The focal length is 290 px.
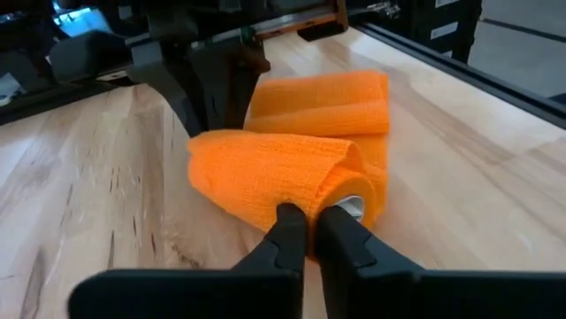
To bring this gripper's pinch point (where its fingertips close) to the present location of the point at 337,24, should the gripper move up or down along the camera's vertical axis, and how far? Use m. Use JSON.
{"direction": "up", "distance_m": 0.089}

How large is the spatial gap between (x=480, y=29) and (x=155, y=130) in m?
2.533

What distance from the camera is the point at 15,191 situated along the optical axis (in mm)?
242

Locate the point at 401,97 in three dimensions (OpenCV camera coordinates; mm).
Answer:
(88, -49, 217)

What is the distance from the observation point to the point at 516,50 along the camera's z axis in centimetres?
172.2

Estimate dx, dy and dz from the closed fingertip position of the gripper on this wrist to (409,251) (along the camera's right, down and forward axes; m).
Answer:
(0.044, 0.020, 0.015)

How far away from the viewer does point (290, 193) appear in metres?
0.097

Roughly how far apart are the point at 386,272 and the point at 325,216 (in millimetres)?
32

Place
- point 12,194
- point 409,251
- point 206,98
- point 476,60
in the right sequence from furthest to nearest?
point 476,60 > point 12,194 > point 206,98 > point 409,251

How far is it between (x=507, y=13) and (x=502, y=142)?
275.6 centimetres

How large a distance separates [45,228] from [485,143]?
28.9 cm

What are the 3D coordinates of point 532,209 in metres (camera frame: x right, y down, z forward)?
(0.109, 0.021, 0.125)

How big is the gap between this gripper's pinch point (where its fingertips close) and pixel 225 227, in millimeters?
70

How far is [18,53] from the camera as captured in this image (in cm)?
30.9

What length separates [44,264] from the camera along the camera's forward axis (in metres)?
0.171

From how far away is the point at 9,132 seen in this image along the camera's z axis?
0.349 m

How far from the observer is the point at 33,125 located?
1.147ft

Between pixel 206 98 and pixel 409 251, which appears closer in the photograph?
pixel 409 251

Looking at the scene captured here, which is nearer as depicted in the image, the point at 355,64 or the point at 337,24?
the point at 337,24

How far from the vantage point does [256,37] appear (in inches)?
6.22

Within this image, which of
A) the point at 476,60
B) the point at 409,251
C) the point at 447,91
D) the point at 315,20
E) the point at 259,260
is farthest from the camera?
the point at 476,60

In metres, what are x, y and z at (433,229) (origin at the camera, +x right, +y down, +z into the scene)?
(0.067, 0.030, 0.129)

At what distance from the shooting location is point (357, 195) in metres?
0.104

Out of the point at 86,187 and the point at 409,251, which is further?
the point at 86,187

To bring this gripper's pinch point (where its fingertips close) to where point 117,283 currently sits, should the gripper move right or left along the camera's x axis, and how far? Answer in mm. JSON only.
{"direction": "left", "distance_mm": 30}

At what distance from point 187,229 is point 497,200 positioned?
16.1cm

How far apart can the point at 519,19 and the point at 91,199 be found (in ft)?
9.077
